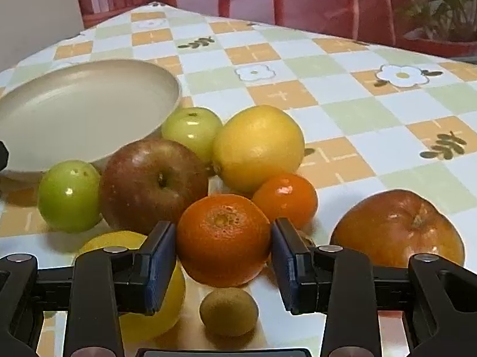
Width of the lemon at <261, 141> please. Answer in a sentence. The estimated width of the lemon at <261, 141> is 6.1 cm.
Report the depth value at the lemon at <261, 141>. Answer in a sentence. The distance between the camera and the lemon at <261, 141> comes out to 27.4 cm.
